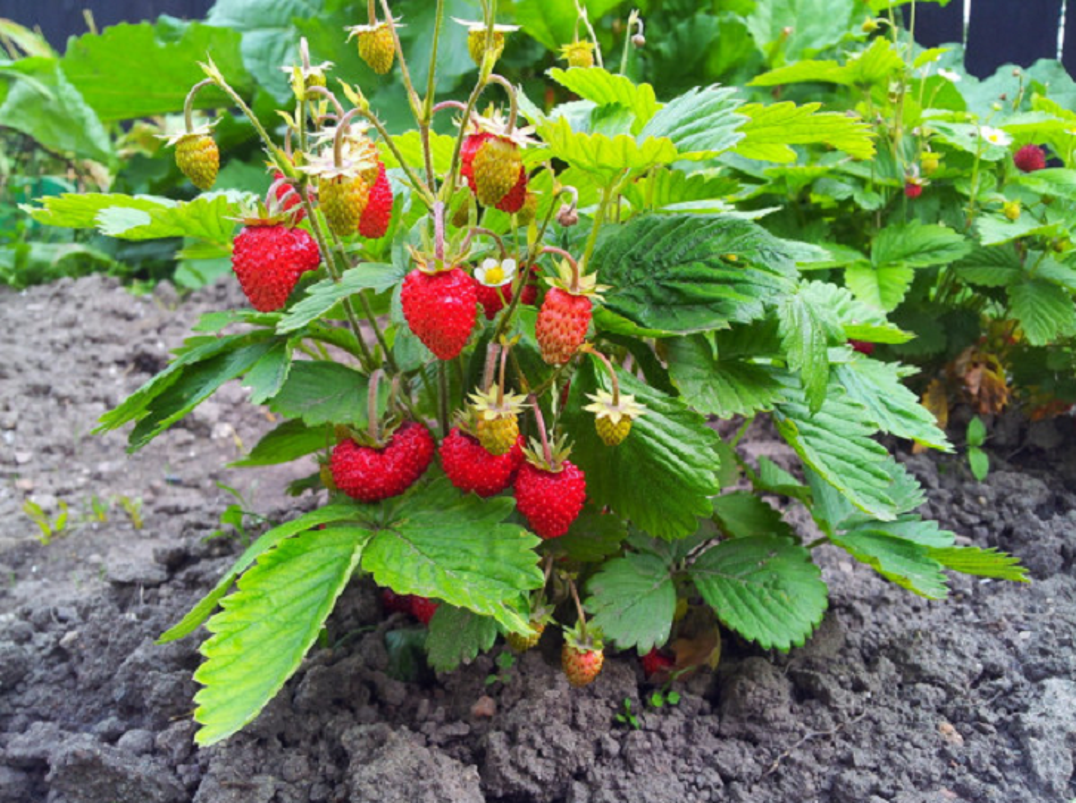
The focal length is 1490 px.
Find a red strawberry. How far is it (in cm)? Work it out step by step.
Position in the image: (383, 464)
Edge pixels: (335, 482), (436, 445)
Apparent size = √((436 - 335)² + (482 - 445)²) = 108 px
Physical size ≈ 2.1 cm
Distance = focal length · physical size / apparent size = 1490 · 2.1 / 108 = 29.0 cm
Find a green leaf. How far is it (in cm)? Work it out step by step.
Position in the image: (270, 627)
Edge pixels: (196, 740), (340, 528)
Apparent size = √((340 - 196)² + (740 - 528)²) = 256 px
Physical size ≈ 4.5 cm
Distance = focal length · physical size / apparent size = 1490 · 4.5 / 256 = 26.2 cm
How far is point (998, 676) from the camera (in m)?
0.332
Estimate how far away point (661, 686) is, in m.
0.327
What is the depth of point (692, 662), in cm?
33.1
